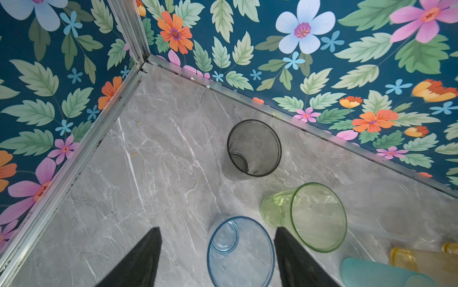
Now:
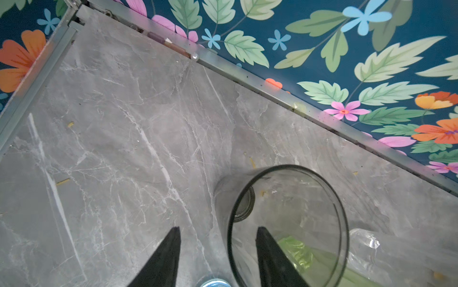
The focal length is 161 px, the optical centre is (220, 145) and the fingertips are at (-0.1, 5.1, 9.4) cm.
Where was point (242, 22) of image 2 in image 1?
[235, 66]
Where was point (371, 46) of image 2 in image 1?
[303, 74]
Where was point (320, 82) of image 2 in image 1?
[284, 97]
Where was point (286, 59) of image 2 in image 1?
[262, 84]
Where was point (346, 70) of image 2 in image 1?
[295, 88]
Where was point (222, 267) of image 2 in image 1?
[228, 211]
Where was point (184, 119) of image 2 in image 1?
[202, 120]
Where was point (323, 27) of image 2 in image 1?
[276, 67]
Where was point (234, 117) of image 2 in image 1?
[233, 119]
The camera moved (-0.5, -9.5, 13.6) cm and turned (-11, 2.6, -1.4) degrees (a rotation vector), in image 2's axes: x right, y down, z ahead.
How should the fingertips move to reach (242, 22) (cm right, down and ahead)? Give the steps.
In image 1: (235, 66)
Lens distortion: small, but non-square pixels can throw off triangulation
Depth by eye: about 21.0 cm
Right of the camera: about 3.0 cm
Down from the camera: about -15.0 cm
Offset = (right, down, depth) - fingertips = (3.0, -15.0, 21.0) - (-0.1, 5.1, 9.4) = (3.1, -20.1, 11.6) cm
If I closed now, would that point be between the fingertips? no
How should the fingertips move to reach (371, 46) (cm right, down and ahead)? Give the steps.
In image 1: (303, 74)
Lens distortion: small
With the camera's turn undone = (303, 74) rotated by (11, -2.6, 1.4) degrees = (305, 38)
Disparity in x = 305 - 371 = -66 px
Pixels from centre = 305 - 220 = 85 px
Depth = (focal length * move right - pixels from centre * move ahead) / disparity = (161 * (-0.5) - 85 * 13.6) / (-66) = (-80.5 - 1156) / (-66) = -1236.5 / (-66) = 18.7 cm
Right of the camera: about 17.7 cm
Down from the camera: about -10.7 cm
Offset = (right, down, depth) - fingertips = (17.7, -10.7, 18.7) - (-0.1, 5.1, 9.4) = (17.8, -15.8, 9.3) cm
If I closed now, would that point be between the fingertips? no
